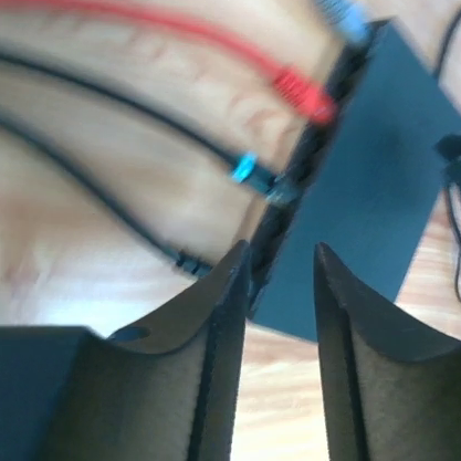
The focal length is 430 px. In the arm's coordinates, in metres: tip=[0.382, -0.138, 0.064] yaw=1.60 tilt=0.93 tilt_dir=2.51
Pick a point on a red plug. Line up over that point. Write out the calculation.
Red plug: at (296, 90)
Spot straight below the gripper: (203, 227)
Offset right in the image: about 0.038 m
Offset up in the image: about 0.060 m
Image right, in the arm's axes = (cos(yaw), sin(yaw)) = (cos(1.60), sin(1.60)) = (-0.029, 1.000)
Image up, in the arm's axes = (-sin(yaw), cos(yaw)) = (-1.000, -0.029)
Move = offset right * image right + offset up * image up = 0.038 * (-0.029, 1.000) + 0.060 * (-1.000, -0.029) = (-0.061, 0.036) m
New position = tip + move = (0.382, -0.138) + (-0.061, 0.036) = (0.321, -0.102) m
Length of the move = sqrt((-0.061)^2 + 0.036^2) = 0.071 m
Lined up before the move (within 0.02 m)? 0.071 >= 0.02, so no
